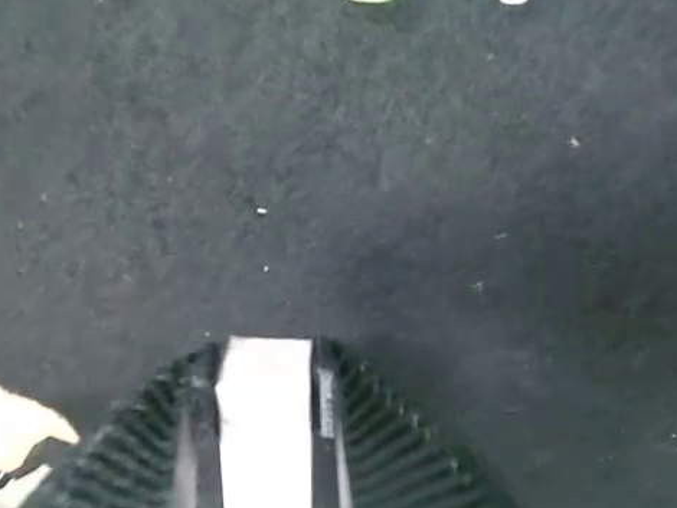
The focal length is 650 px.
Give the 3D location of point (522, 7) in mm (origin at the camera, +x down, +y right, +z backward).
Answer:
(-41, 31, -111)

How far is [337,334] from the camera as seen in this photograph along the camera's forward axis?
0.15m

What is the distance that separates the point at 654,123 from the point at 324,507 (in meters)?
0.12

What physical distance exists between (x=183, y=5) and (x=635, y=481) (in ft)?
0.47

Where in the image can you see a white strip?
[265, 485]

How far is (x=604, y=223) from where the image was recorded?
12.5cm

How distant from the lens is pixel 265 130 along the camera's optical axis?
0.419ft

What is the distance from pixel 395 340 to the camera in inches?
5.71

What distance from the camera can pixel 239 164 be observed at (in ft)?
0.43

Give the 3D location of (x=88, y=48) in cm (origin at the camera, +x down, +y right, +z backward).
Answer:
(-3.9, -4.8, -12.6)

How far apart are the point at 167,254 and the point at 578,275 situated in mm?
87

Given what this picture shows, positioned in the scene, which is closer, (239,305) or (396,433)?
(396,433)

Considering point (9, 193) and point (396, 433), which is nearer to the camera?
point (396, 433)

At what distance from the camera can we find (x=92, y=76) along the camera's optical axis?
12.8cm

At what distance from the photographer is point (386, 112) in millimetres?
122

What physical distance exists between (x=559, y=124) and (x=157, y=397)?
0.09 m

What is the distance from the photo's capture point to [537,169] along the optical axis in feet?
0.40
